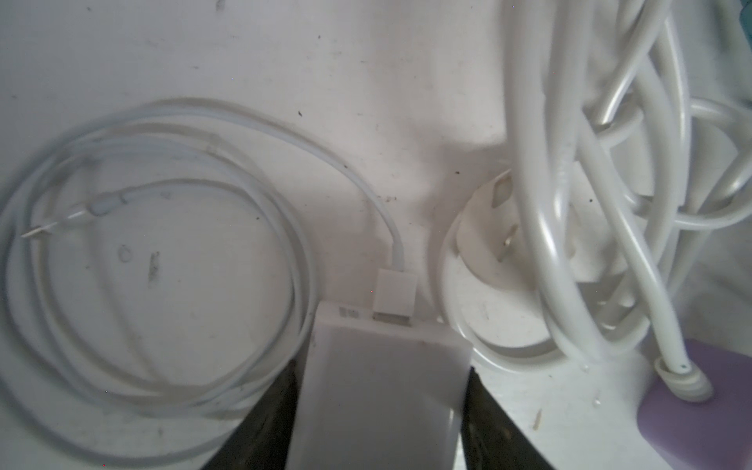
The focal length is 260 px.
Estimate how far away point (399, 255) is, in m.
0.103
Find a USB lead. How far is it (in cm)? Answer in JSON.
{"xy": [397, 244], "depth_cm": 10.4}
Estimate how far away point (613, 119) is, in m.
0.105
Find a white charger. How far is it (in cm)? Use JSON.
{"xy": [378, 407], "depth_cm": 7.4}
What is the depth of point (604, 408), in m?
0.115
